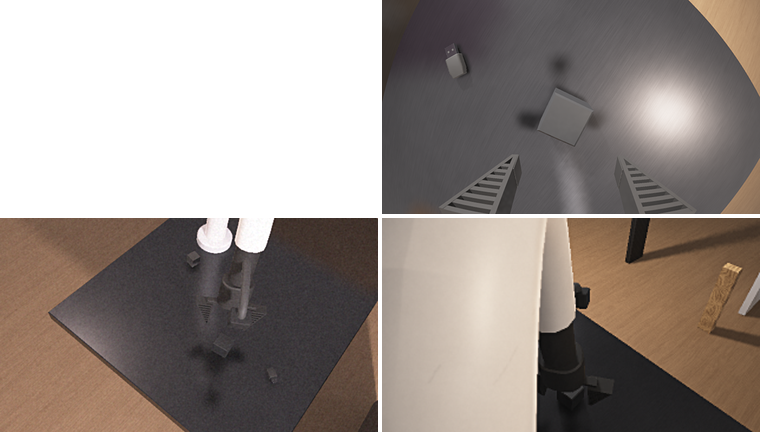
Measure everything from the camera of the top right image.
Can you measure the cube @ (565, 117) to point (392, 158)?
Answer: about 10.1 inches
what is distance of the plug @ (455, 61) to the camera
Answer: about 6.1 inches
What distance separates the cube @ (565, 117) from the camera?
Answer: about 5.8 inches
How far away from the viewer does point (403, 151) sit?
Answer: about 7.1 inches
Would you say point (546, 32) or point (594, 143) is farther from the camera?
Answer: point (594, 143)
